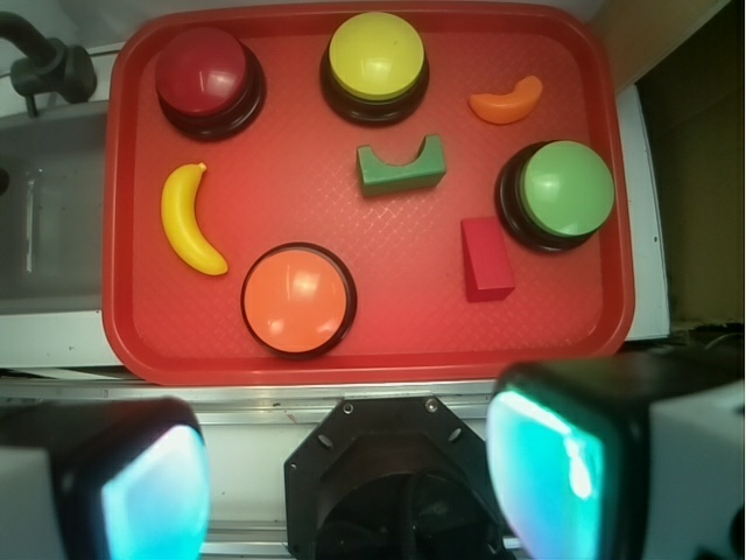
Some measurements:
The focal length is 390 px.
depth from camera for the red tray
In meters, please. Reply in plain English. Around 0.296 meters.
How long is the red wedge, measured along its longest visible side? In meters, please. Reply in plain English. 0.064 meters, roughly.
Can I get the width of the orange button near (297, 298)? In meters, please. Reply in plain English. roughly 0.079 meters
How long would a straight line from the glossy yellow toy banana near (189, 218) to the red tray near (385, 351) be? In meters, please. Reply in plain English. The distance is about 0.181 meters.
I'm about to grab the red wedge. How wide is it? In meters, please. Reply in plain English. Roughly 0.034 meters.
